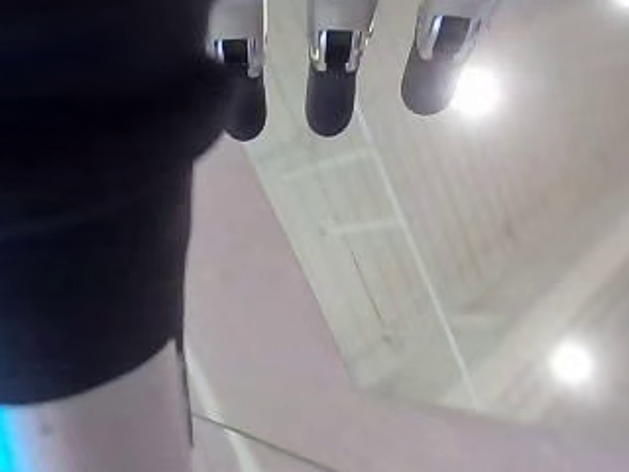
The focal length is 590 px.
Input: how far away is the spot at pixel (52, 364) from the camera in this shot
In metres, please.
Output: 0.061
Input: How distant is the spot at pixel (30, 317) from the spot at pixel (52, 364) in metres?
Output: 0.007
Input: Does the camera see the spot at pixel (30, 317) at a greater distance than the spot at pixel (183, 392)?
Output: No
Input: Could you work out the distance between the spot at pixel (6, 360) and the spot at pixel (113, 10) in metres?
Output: 0.038
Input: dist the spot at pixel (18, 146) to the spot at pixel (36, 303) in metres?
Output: 0.016
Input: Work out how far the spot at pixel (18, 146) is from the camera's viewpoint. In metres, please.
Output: 0.051
